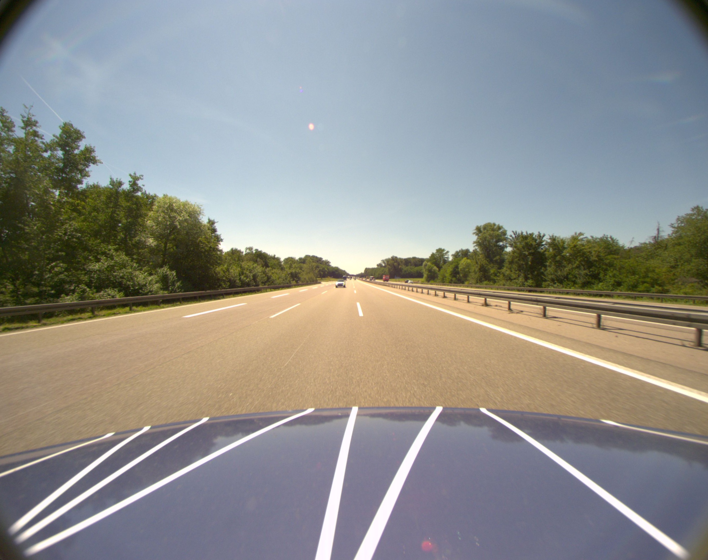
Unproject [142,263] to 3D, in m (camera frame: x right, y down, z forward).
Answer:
(-17.68, -1.61, 20.67)

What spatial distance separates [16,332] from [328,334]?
11.1m

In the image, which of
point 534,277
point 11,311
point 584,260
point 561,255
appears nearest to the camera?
point 11,311

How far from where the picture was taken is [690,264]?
117 ft

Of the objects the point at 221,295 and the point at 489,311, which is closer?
the point at 489,311

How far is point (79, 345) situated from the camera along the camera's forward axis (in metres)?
6.75

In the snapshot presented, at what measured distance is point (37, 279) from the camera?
1177 cm

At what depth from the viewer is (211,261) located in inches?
929

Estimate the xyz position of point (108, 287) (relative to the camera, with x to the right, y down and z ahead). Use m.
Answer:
(-15.84, 0.29, 15.93)

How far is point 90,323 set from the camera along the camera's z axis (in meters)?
10.5

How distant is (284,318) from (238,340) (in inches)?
149

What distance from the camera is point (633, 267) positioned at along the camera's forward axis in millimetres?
26655

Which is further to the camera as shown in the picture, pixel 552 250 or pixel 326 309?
pixel 552 250

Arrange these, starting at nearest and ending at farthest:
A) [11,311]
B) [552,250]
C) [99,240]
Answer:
[11,311] → [99,240] → [552,250]

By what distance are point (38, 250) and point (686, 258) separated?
233 feet

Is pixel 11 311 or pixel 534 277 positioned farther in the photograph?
pixel 534 277

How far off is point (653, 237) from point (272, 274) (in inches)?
2688

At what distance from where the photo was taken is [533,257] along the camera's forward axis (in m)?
38.9

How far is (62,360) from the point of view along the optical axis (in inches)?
214

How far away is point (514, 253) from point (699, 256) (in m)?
23.3

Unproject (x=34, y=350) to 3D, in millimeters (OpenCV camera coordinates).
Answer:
(-8168, 1725, 6327)

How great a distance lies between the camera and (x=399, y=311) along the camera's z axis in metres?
12.2

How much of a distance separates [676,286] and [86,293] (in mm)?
46124
